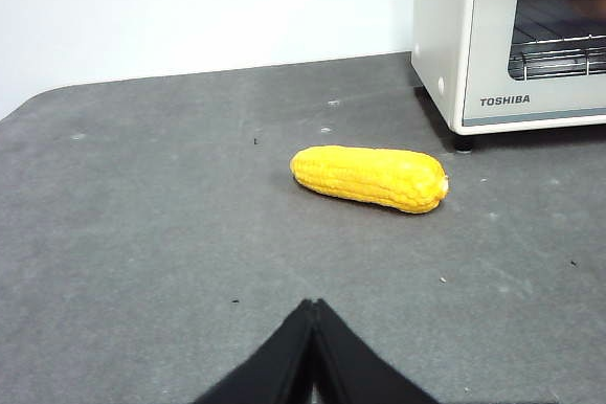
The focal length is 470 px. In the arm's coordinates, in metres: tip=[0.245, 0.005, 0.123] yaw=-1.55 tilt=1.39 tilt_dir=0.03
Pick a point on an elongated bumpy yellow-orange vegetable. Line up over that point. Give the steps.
Elongated bumpy yellow-orange vegetable: at (407, 181)
Going straight down, the gripper lands: below the image
Gap right in the image ~ 0.063 m
Gap up in the image ~ 0.219 m
Image right, in the arm's axes = (cos(yaw), sin(yaw)) = (cos(-1.55), sin(-1.55)) = (0.021, -1.000)
Image up, in the arm's axes = (-sin(yaw), cos(yaw)) = (1.000, 0.021)
Move = gap right * image right + gap up * image up = 0.063 * (0.021, -1.000) + 0.219 * (1.000, 0.021) = (0.220, -0.058) m
Goal = tip + move = (0.245, 0.005) + (0.220, -0.058) = (0.465, -0.053) m
Distance to move = sqrt(0.220**2 + (-0.058)**2) = 0.228 m
Already lined up (within 0.02 m)? 0.228 >= 0.02, so no
